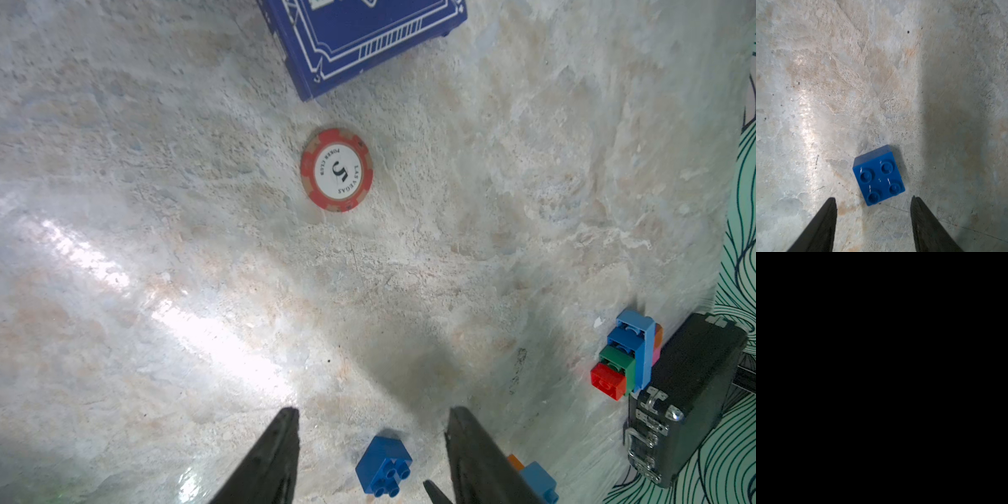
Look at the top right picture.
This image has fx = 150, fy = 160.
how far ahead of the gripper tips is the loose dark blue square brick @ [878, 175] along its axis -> 2 centimetres
